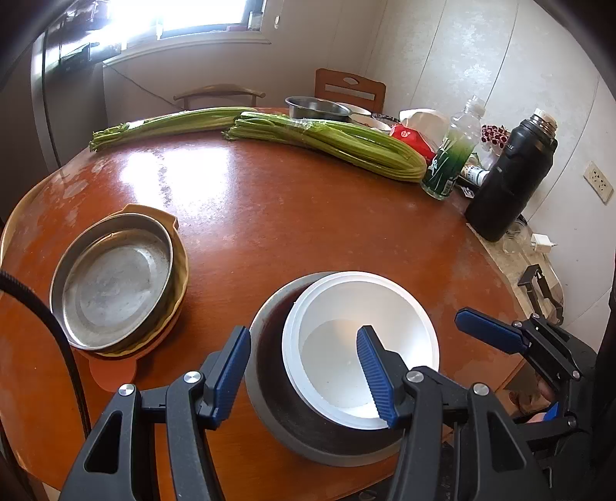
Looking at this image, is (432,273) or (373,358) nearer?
(373,358)

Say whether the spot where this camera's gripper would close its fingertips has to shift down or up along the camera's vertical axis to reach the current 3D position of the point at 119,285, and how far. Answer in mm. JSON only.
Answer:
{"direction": "up", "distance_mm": 20}

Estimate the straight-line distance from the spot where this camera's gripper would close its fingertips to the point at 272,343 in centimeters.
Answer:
3.0

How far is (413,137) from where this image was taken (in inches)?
16.51

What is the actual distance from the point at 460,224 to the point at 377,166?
0.196 m

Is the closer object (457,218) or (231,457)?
(231,457)

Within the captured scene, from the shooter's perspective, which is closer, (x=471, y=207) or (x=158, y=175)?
(x=158, y=175)

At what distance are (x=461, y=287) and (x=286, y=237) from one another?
0.245 meters

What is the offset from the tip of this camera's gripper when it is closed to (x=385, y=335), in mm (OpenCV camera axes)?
(64, 18, 44)

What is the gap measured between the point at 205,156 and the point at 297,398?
1.301ft

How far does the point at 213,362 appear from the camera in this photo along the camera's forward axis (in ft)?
0.284

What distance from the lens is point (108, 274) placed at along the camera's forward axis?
0.539 feet

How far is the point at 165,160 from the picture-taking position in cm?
33.5

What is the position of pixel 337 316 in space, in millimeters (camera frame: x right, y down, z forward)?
(25, 38, 182)

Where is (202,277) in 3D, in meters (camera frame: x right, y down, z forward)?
(-0.101, 0.008, 0.216)

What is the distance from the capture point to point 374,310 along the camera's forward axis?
17.8 cm

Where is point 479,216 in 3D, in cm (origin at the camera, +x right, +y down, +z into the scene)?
(34.2, -10.3, 36.6)

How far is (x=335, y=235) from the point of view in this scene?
285 millimetres

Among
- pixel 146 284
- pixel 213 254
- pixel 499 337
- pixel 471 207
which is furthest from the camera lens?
pixel 471 207

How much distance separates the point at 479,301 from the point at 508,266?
0.178 meters

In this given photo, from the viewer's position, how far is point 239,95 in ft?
3.227

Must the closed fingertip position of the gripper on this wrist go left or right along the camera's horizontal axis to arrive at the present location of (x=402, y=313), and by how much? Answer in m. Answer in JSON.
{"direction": "right", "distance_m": 0.074}

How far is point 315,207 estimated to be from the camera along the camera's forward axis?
31.3 cm

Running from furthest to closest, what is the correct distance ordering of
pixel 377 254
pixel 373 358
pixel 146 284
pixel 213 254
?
pixel 377 254 → pixel 213 254 → pixel 146 284 → pixel 373 358

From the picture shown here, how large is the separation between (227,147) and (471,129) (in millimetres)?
453

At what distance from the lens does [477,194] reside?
0.366m

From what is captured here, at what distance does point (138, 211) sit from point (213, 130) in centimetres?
35.6
